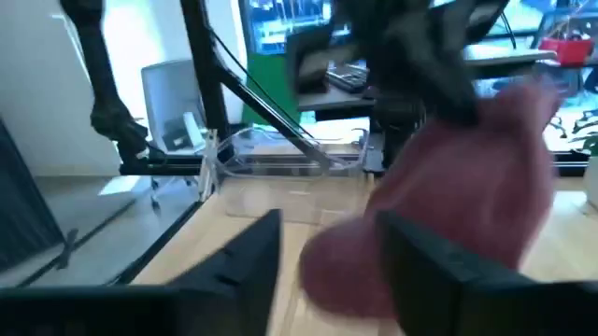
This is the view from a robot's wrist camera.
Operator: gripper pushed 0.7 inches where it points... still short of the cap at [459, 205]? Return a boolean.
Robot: true
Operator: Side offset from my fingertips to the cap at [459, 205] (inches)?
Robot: 2.5 inches right
